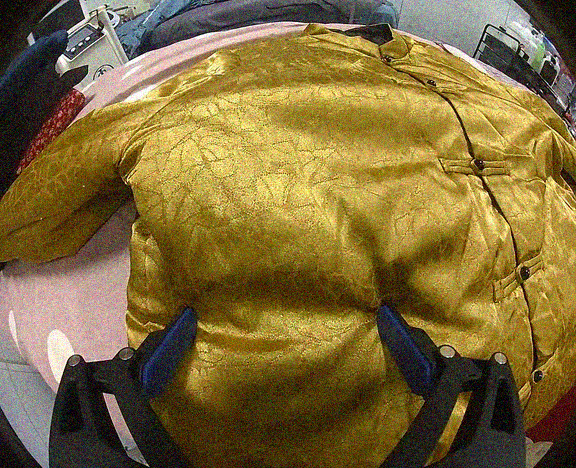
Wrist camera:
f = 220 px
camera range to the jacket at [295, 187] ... 0.10 m
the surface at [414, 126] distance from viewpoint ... 0.12 m
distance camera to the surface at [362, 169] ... 0.11 m
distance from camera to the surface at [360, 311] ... 0.10 m
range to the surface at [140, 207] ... 0.09 m
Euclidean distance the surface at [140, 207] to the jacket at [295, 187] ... 0.08 m
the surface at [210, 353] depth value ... 0.09 m
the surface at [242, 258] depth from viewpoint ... 0.09 m
